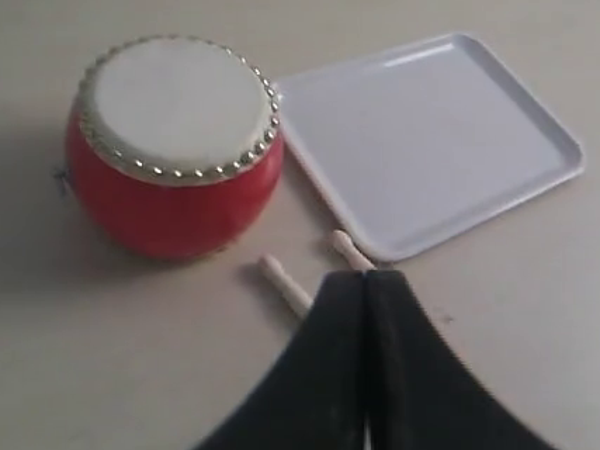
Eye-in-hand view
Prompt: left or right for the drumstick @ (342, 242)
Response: left

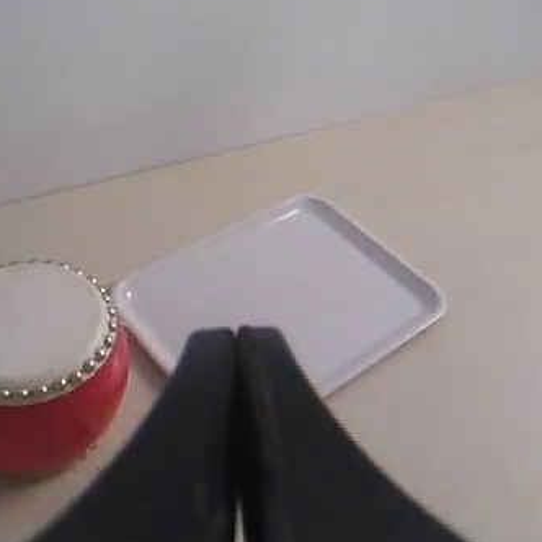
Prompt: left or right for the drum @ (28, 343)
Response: left

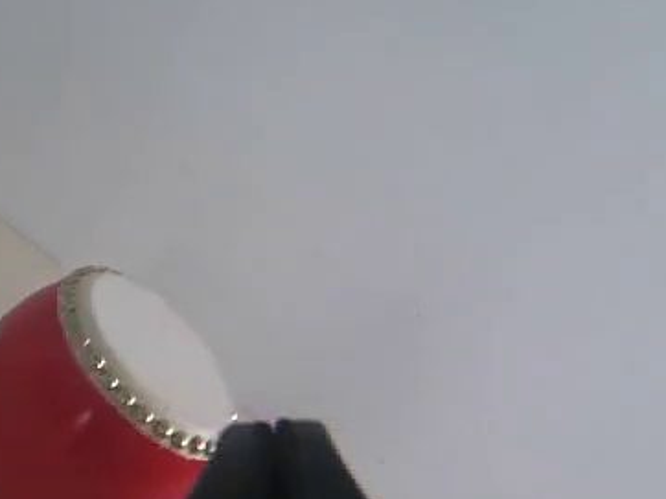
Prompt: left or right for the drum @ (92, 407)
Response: left

